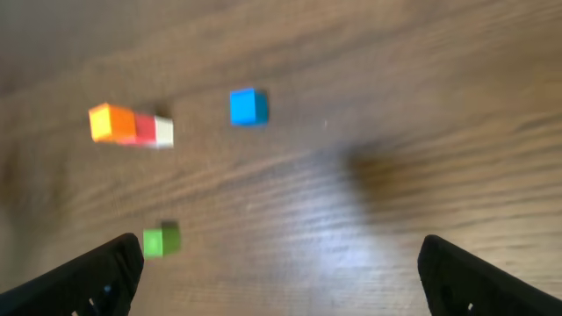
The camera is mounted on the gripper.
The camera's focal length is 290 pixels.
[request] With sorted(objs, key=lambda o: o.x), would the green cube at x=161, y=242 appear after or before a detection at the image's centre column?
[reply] before
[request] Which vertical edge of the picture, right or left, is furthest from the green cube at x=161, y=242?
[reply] right
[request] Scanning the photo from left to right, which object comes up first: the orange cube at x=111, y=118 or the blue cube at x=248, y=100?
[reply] the orange cube
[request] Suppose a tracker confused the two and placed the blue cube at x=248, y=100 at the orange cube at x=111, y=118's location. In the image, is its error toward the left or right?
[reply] left
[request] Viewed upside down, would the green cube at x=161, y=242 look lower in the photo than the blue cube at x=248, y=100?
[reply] no
